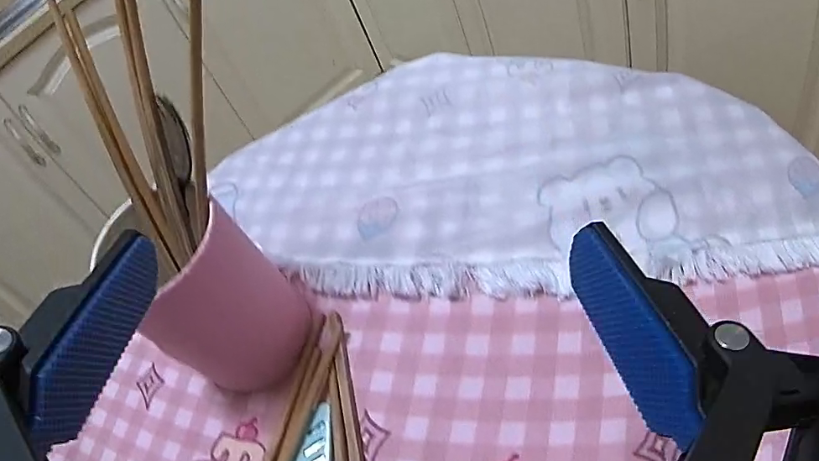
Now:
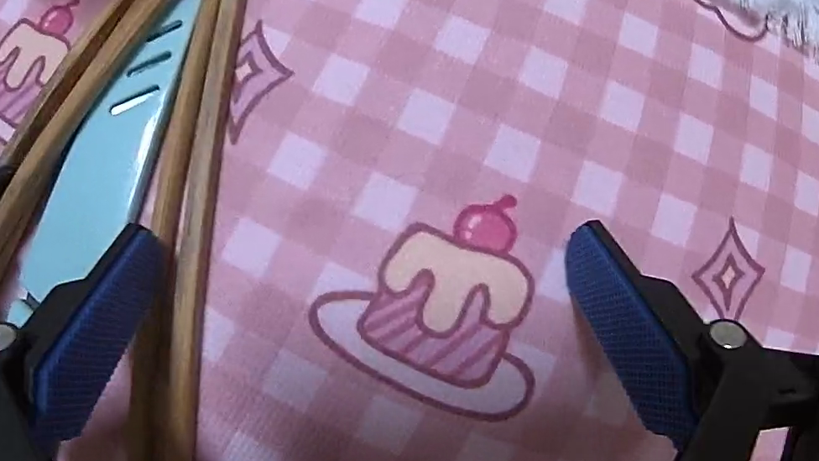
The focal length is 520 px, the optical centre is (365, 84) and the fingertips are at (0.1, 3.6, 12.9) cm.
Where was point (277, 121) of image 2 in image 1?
[391, 456]
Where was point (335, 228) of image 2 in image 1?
out of view
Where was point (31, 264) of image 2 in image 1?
out of view
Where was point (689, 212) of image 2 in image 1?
[621, 423]
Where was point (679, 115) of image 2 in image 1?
[603, 376]
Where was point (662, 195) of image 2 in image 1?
[601, 421]
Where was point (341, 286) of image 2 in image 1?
out of view
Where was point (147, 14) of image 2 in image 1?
[303, 421]
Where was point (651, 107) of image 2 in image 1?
[584, 379]
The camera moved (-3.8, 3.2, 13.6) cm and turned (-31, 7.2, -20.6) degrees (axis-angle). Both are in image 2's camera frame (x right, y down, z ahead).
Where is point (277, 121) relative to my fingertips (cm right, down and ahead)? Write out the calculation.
In image 1: (391, 456)
Lens distortion: too large to triangulate
Depth ≈ 13.3 cm
Right of the camera = (x − centre x) × depth ÷ focal length = (277 − 365) × 13.3 ÷ 520 = -2.3 cm
Down from the camera = (y − centre y) × depth ÷ focal length = (121 − 84) × 13.3 ÷ 520 = 0.9 cm
Offset = (right, down, depth) − fingertips = (-2.3, 0.9, 13.3) − (0.1, 3.6, 12.9) = (-2.4, -2.7, 0.4) cm
Between the fingers? no
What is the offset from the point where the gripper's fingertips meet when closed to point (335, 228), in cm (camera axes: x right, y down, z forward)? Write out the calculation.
In image 1: out of view, so can't triangulate
Depth ≈ 12.1 cm
Right of the camera = (x − centre x) × depth ÷ focal length = (335 − 365) × 12.1 ÷ 520 = -0.7 cm
Down from the camera = (y − centre y) × depth ÷ focal length = (228 − 84) × 12.1 ÷ 520 = 3.4 cm
Offset = (right, down, depth) − fingertips = (-0.7, 3.4, 12.1) − (0.1, 3.6, 12.9) = (-0.8, -0.2, -0.8) cm
Between the fingers? yes
